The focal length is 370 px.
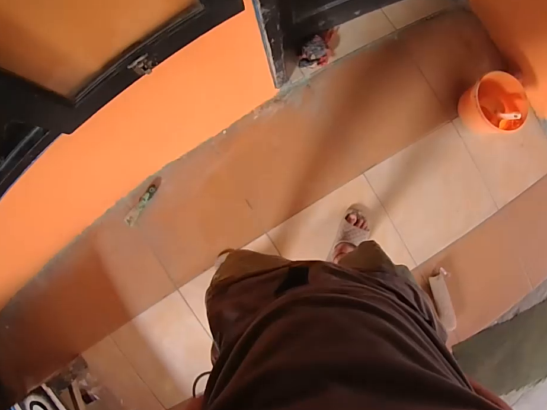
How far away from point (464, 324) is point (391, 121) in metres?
0.85

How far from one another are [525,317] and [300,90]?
131.2 cm

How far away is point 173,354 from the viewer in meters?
1.29

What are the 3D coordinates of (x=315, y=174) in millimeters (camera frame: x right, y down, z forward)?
(145, -106, 1274)

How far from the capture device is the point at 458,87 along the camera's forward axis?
1199mm

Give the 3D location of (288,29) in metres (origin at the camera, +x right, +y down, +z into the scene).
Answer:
(0.029, -0.554, 1.061)

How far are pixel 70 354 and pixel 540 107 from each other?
226.9 cm

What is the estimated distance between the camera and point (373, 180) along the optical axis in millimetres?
1251

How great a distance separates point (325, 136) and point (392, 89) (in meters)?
0.30

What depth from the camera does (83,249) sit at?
1347mm

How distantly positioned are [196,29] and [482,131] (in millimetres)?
1052

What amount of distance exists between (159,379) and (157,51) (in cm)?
121.5

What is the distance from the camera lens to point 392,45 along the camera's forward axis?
1.20m

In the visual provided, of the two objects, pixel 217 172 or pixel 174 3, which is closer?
pixel 174 3

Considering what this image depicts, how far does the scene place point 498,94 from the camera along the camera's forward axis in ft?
3.60

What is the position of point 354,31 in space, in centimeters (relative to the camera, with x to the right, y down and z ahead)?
(27.2, -64.0, 120.7)

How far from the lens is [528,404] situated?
125.4 cm

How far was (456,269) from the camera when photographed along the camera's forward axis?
1.24 meters

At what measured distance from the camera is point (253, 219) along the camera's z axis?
1300 millimetres
